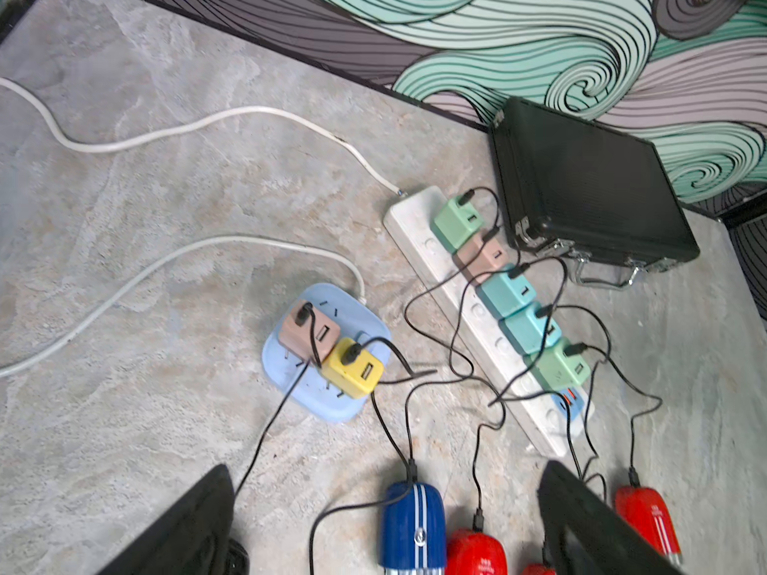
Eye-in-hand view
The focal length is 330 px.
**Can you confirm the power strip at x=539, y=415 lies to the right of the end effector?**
yes

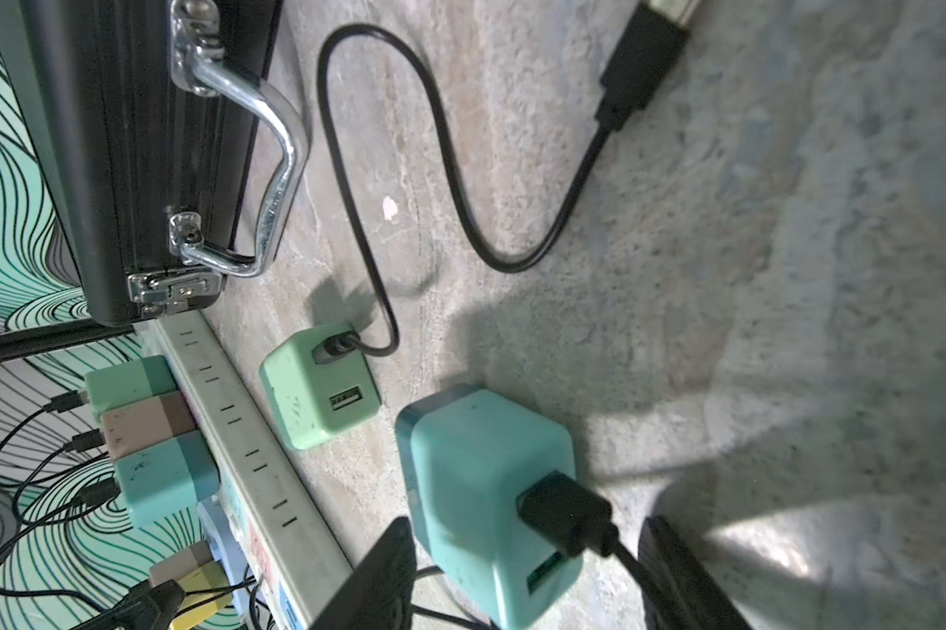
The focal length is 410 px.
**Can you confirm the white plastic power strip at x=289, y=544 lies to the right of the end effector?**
no

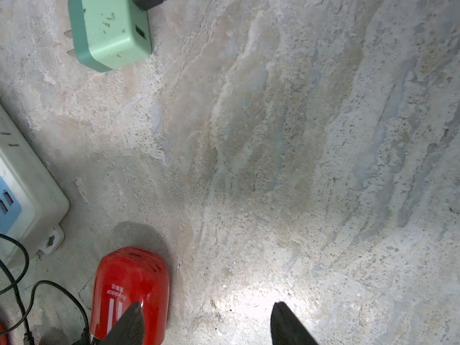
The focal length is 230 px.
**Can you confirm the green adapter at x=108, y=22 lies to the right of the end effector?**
no

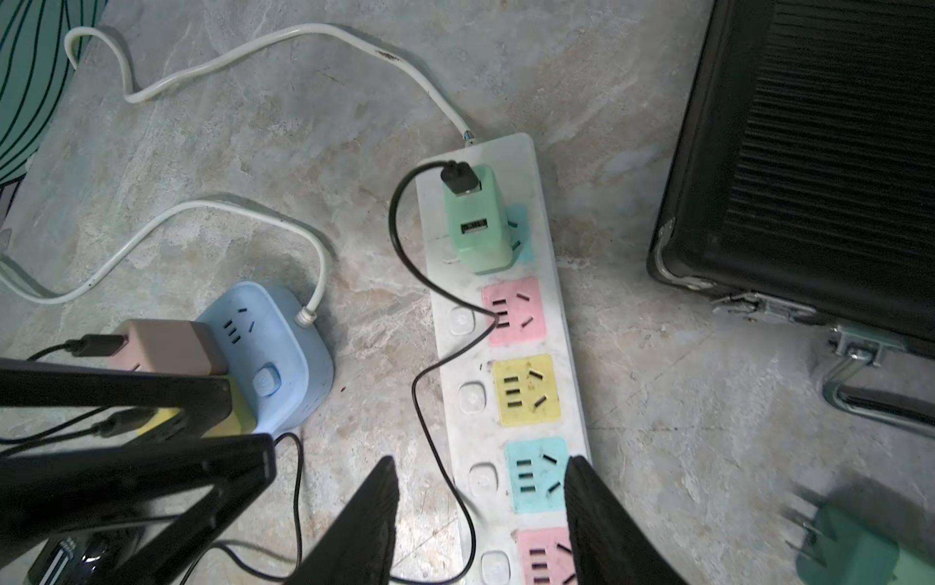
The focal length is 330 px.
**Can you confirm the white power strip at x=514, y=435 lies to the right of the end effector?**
yes

